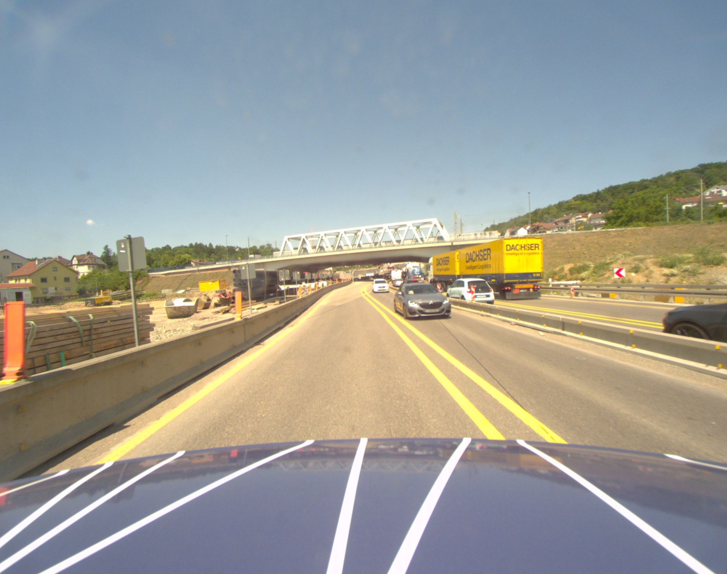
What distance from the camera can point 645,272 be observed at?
2853 centimetres

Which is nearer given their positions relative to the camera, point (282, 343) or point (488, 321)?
point (282, 343)

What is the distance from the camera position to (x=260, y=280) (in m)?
24.2

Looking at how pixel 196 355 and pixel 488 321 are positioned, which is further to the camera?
pixel 488 321

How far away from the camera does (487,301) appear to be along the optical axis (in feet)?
50.6

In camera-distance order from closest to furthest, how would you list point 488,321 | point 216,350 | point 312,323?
point 216,350, point 488,321, point 312,323

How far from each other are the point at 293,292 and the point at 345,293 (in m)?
5.82

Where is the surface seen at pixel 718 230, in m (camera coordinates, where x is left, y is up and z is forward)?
(-49.94, 7.93, 42.60)

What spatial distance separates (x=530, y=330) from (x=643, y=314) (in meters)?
6.62

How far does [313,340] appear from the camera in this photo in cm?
936

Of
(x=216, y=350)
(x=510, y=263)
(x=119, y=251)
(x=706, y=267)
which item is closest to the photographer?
(x=119, y=251)

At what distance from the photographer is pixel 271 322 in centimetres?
1071

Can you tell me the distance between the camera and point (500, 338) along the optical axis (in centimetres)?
834

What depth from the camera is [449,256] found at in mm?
29118

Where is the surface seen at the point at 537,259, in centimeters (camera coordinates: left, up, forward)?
(-1067, 168, 1855)

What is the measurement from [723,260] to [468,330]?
32.5 meters

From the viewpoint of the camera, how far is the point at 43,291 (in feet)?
251

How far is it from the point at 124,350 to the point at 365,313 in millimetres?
10289

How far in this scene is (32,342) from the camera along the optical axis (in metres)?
5.71

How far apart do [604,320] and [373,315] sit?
9094 mm

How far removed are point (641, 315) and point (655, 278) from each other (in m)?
22.8

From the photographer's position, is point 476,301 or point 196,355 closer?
point 196,355

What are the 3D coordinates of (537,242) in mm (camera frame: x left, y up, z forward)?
(-10609, 2712, 18474)
